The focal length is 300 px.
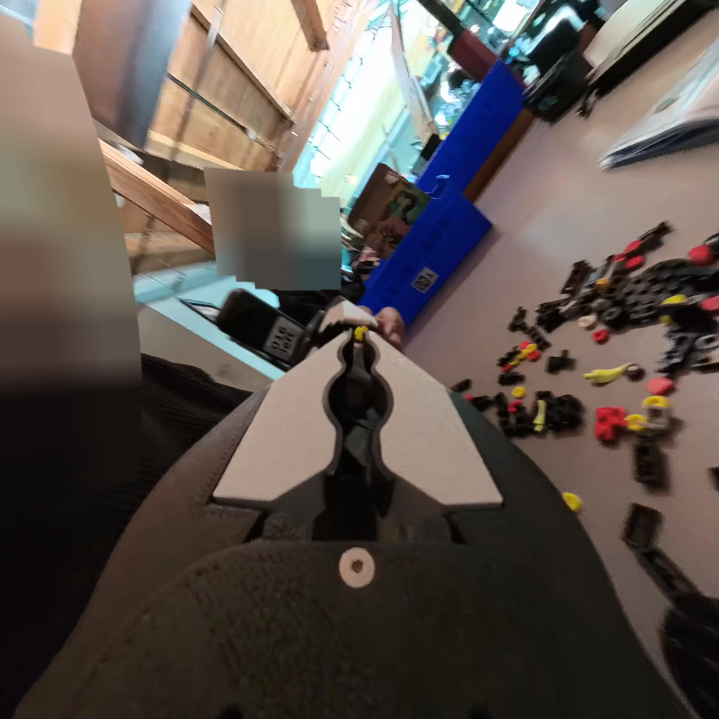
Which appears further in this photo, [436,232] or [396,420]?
[436,232]

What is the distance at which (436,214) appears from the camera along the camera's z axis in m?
0.472

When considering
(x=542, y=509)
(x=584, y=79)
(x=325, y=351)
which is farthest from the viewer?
(x=584, y=79)

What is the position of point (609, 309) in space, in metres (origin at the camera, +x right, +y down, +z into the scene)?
(0.149, -0.029, 0.179)

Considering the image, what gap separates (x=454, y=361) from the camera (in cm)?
33.4

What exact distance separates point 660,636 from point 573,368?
0.129m

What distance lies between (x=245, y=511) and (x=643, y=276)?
0.236 m

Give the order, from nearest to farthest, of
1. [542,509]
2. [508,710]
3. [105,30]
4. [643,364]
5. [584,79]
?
[508,710] < [542,509] < [643,364] < [584,79] < [105,30]

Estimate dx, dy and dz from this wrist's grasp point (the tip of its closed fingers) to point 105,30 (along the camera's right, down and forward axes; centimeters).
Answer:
(-146.9, -188.3, 158.9)

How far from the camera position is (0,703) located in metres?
0.150

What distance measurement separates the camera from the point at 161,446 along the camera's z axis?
0.287 meters

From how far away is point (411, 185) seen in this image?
1.838 feet

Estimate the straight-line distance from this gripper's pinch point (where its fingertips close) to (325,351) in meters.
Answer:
0.042

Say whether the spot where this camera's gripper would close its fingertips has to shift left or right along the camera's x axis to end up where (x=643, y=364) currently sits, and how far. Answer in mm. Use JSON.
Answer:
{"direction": "right", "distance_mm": 143}

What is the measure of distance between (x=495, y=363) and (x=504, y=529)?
0.226 m

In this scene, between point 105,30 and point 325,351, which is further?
point 105,30

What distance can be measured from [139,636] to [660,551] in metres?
0.156

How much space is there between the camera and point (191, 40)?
2961 millimetres

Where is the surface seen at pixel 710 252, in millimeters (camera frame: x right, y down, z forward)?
(174, -53, 149)

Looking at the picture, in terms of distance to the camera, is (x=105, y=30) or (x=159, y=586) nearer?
(x=159, y=586)

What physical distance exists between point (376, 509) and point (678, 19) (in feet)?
1.854

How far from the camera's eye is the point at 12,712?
0.151 meters

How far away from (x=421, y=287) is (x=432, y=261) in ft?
0.161

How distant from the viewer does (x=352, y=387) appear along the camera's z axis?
317 mm

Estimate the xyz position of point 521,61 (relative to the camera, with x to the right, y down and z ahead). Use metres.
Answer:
(1.754, -3.223, 3.260)

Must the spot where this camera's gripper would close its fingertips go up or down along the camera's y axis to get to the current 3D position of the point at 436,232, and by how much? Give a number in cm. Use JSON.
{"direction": "up", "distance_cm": 19.1}

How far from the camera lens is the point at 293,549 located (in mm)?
52
